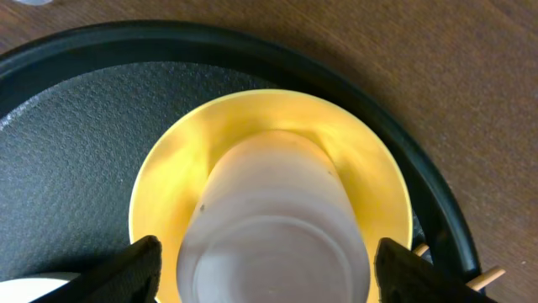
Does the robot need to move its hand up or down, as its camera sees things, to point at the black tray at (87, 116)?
Needs to go up.

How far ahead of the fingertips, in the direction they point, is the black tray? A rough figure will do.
8 cm more.

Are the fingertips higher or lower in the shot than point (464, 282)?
In the shot, the fingertips appear higher than point (464, 282).

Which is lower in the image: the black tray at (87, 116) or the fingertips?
In the image, the fingertips appear lower than the black tray at (87, 116).

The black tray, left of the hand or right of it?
Left for the black tray.

